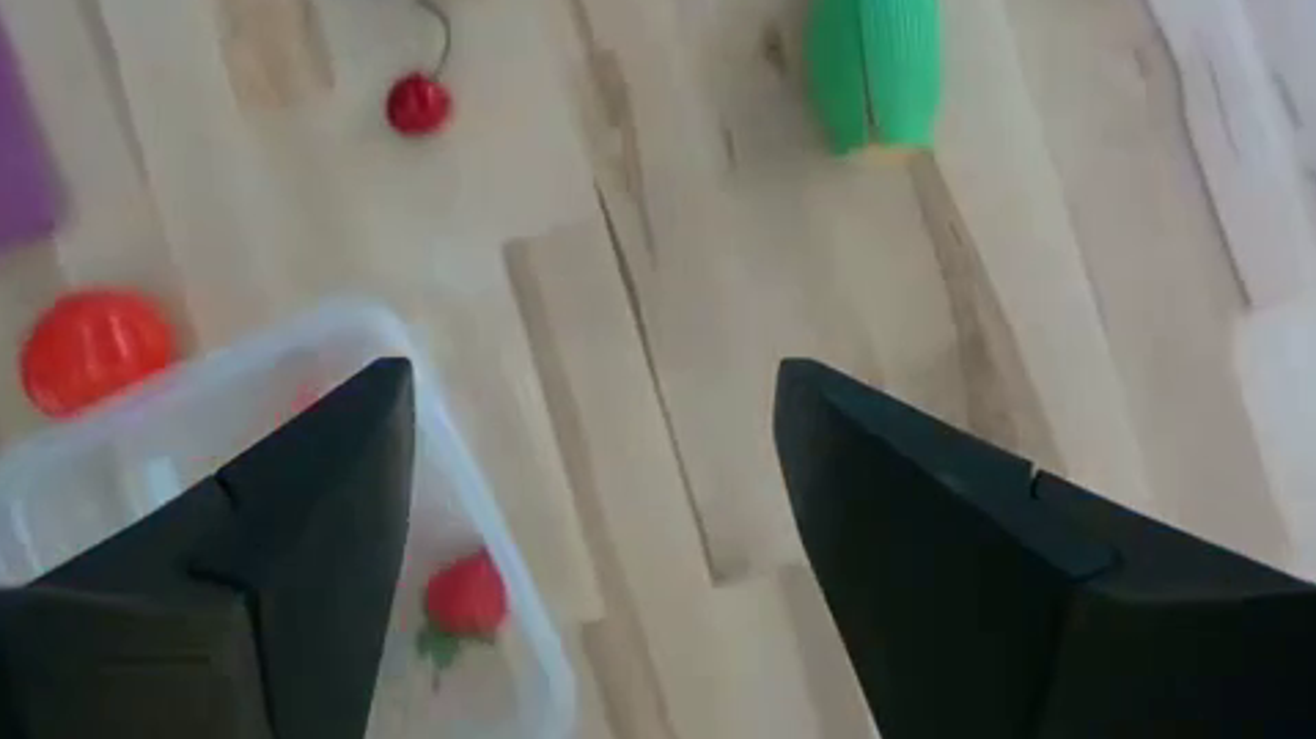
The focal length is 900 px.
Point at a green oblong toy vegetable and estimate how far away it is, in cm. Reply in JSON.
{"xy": [872, 50], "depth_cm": 32.3}
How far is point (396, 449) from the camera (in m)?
0.090
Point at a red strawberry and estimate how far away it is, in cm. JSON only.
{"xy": [462, 594], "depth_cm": 35.9}
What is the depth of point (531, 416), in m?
0.377
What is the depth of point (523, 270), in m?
0.376
